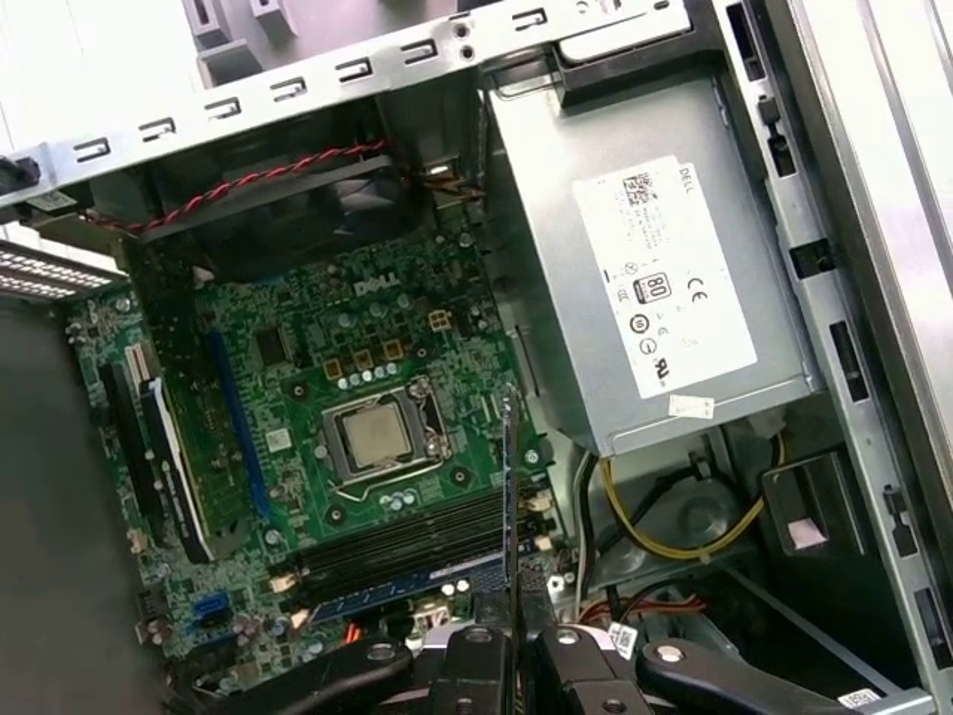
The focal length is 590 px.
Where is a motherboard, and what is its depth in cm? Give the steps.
Location: (300, 423)
Edges: (115, 485), (511, 392)
Size in the image = √((511 - 115)² + (485 - 392)²) = 407 px
Physical size ≈ 23.6 cm
Distance from the camera = focal length · physical size / size in the image = 590 · 23.6 / 407 = 34.2 cm
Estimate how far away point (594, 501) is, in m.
0.349
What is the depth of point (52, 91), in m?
0.356
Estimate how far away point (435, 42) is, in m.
0.191
